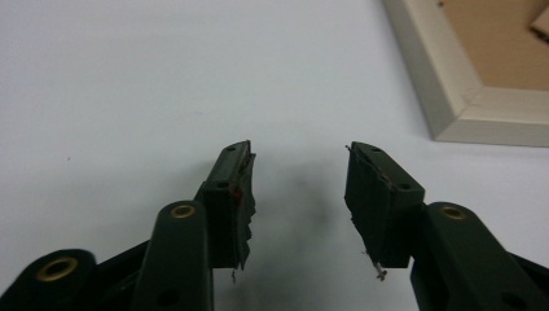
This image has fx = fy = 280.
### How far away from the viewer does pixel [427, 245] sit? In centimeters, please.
6.7 cm

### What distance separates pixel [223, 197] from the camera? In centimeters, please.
7.5 cm

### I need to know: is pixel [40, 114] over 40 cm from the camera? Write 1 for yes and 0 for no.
0

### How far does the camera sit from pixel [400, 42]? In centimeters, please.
21.7 cm

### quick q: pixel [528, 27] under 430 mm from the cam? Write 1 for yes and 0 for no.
1

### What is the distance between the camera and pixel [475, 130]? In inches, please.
6.5 in

